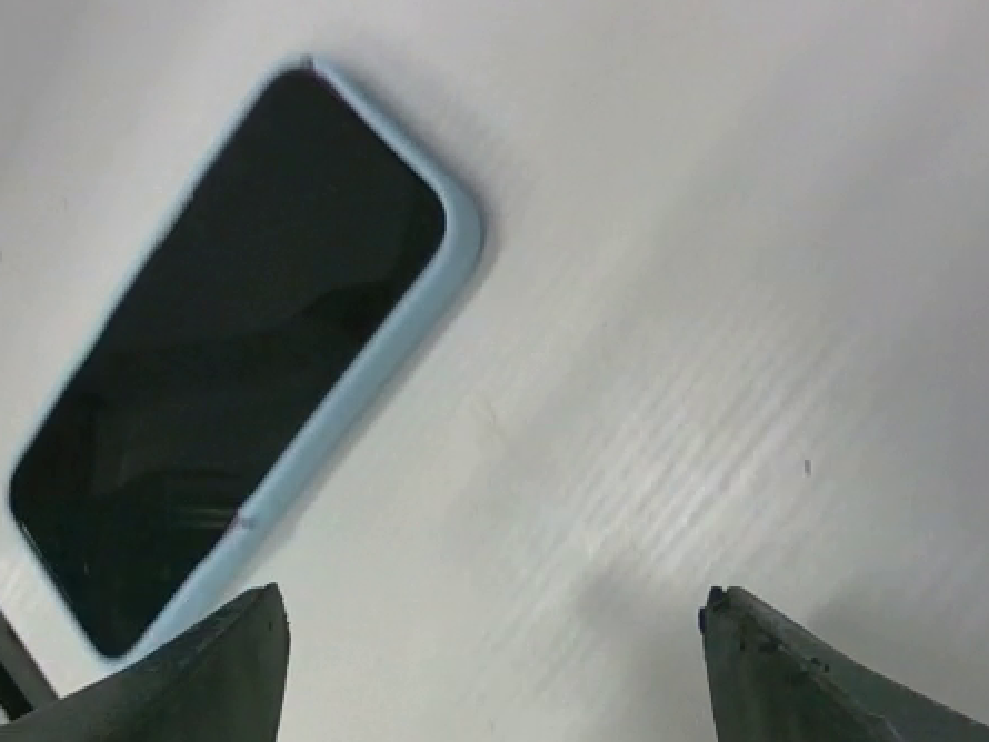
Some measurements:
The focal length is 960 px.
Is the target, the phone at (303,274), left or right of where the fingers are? Left, no doubt.
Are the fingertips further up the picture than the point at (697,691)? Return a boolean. True.
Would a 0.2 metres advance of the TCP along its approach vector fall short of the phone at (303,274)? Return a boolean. False
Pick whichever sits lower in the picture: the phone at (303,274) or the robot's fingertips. In the picture, the robot's fingertips appear lower than the phone at (303,274).
